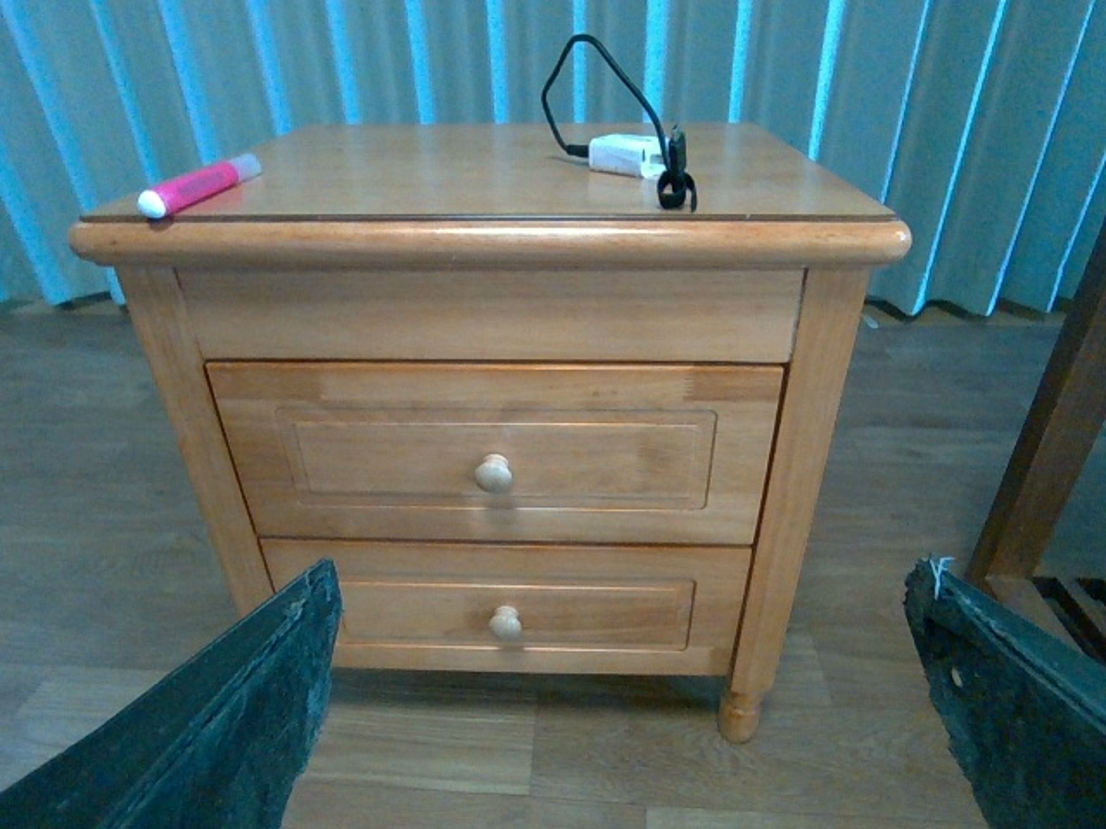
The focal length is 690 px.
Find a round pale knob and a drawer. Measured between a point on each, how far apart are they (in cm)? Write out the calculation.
Round pale knob: at (493, 474), depth ~ 45.9 cm
Drawer: at (348, 449), depth ~ 47.1 cm
Gap across the image ~ 10.2 cm
Depth gap = 47.1 - 45.9 = 1.2 cm
Straight-line distance = sqrt(gap across the image**2 + depth gap**2) = sqrt(10.2**2 + 1.2**2) = 10.3 cm
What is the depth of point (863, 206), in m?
0.395
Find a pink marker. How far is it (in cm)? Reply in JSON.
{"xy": [190, 189], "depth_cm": 41.7}
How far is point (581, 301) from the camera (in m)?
0.409
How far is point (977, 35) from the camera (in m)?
1.235
